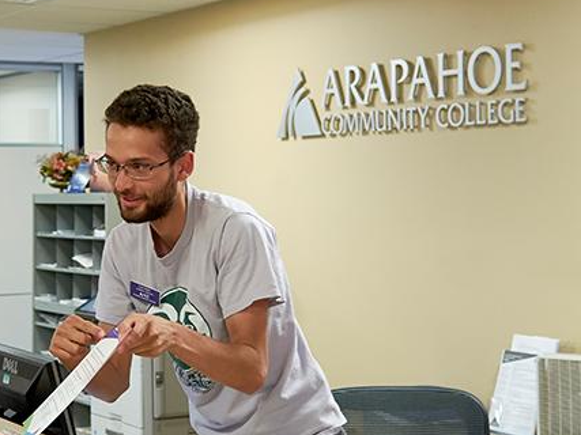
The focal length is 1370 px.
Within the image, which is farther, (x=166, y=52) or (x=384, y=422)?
(x=166, y=52)

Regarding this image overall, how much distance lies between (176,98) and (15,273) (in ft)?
23.7

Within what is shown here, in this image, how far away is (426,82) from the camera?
5364 millimetres

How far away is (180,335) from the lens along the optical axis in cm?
238

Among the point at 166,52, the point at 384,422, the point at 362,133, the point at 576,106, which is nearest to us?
the point at 384,422

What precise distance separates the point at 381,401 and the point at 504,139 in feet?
7.16

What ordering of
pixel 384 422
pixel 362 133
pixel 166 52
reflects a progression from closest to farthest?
pixel 384 422 < pixel 362 133 < pixel 166 52

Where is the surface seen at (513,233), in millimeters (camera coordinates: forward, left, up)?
(5033, -805, -57)

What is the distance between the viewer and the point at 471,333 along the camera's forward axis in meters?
5.22

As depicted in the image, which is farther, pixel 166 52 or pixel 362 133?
pixel 166 52

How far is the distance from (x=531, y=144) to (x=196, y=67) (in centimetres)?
236

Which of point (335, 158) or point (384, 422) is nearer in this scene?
point (384, 422)

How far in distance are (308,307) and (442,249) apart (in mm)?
1020

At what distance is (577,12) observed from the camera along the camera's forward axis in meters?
4.76

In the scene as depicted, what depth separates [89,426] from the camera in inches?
248

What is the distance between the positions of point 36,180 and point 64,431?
23.2 ft

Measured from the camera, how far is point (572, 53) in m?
4.78

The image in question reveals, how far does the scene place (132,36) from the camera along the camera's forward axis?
7407 mm

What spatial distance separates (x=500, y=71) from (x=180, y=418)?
181 centimetres

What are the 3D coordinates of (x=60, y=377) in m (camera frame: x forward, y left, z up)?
(2.89, 0.49, -0.34)

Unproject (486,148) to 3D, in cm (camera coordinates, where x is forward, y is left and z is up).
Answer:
(514, -72, 26)

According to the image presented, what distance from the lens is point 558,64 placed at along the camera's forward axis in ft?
15.9

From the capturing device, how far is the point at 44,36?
8.03m
